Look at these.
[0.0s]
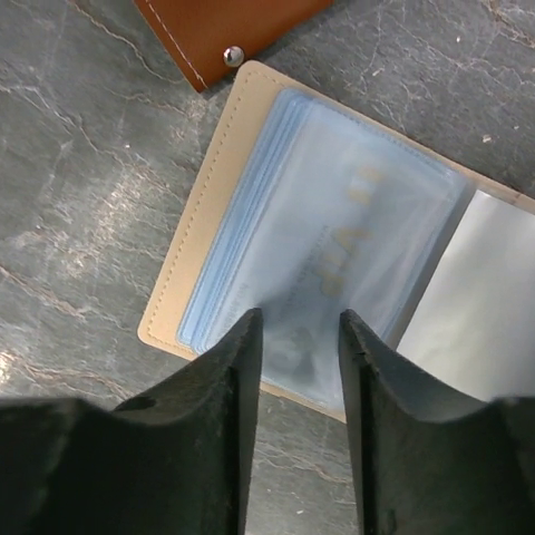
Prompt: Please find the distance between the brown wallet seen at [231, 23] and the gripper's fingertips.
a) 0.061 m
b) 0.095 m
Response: b) 0.095 m

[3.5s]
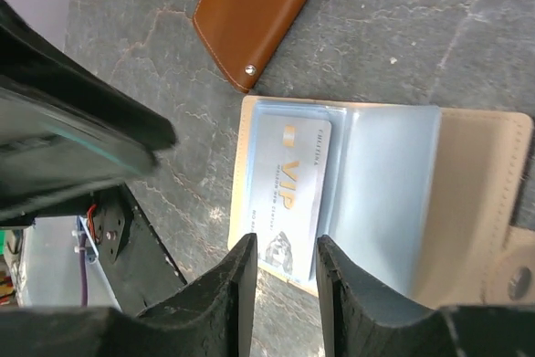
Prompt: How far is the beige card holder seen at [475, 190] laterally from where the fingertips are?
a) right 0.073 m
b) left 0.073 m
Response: a) right 0.073 m

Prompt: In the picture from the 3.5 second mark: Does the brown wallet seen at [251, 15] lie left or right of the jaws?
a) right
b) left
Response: b) left

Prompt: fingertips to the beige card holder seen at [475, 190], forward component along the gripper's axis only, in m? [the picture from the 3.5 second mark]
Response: 0.008 m.

